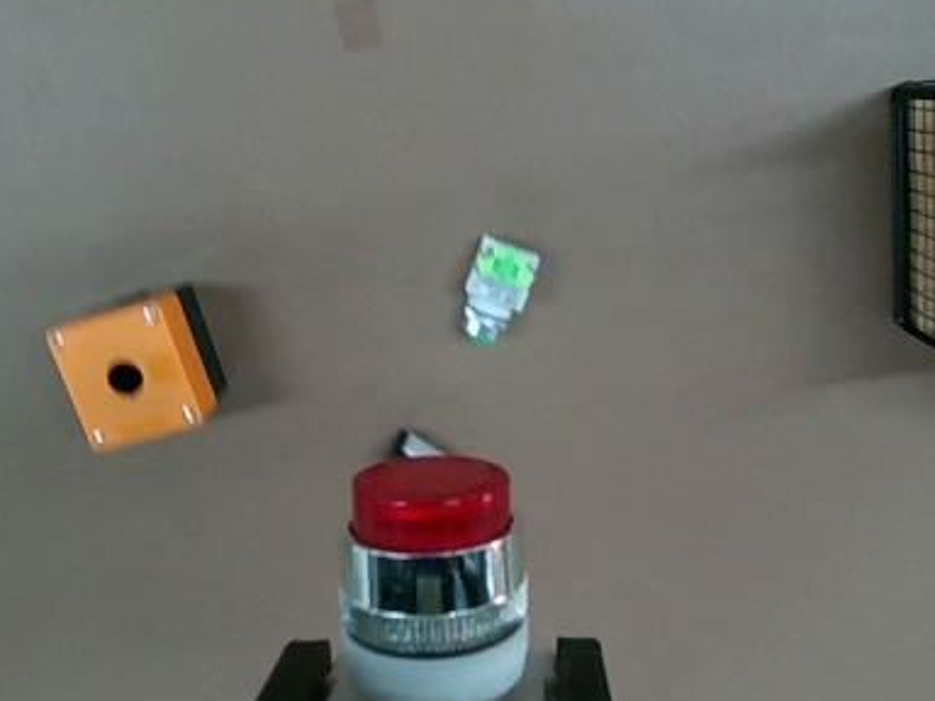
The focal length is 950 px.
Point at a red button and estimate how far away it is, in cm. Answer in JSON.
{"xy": [432, 507], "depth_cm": 13.2}
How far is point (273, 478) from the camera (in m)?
0.642
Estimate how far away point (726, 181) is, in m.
0.597
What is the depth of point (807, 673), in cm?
69.6
